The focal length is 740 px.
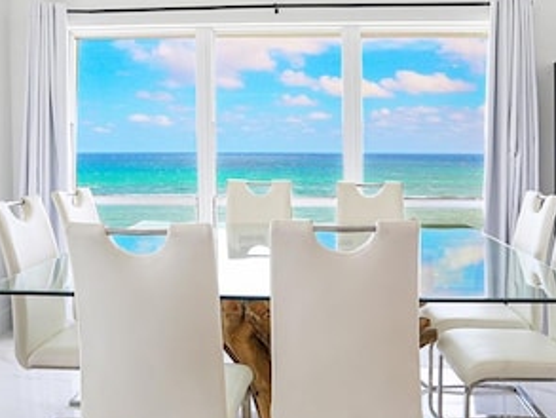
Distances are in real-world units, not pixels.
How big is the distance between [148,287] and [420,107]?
7.56m

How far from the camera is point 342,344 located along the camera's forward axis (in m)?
2.04

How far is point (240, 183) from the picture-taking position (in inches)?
167

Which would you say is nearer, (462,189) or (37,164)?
(37,164)

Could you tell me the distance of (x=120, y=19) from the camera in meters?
4.74

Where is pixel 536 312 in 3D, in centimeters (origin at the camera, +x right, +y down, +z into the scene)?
(115, 46, 328)

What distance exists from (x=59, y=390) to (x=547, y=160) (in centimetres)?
320

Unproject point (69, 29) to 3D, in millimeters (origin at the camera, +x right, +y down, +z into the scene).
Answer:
(-1344, -1156, 4783)

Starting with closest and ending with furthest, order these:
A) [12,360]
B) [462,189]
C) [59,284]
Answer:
[59,284] < [12,360] < [462,189]

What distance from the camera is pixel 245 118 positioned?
1057 centimetres

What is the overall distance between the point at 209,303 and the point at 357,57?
3056mm

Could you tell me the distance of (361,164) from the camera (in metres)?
4.81

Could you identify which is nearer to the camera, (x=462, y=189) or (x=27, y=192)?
(x=27, y=192)

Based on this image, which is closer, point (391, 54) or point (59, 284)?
point (59, 284)

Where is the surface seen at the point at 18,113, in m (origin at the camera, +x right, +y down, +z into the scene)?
(-1.69, -0.63, 4.85)

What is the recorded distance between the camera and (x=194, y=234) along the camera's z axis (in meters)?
1.97

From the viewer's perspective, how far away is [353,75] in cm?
473

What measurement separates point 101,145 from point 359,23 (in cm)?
800

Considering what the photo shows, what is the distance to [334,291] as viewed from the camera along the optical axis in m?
2.01

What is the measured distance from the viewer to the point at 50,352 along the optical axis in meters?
2.71

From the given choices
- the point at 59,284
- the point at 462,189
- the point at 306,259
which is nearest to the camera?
the point at 306,259

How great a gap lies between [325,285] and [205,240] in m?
0.35

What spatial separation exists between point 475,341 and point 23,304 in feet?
5.41
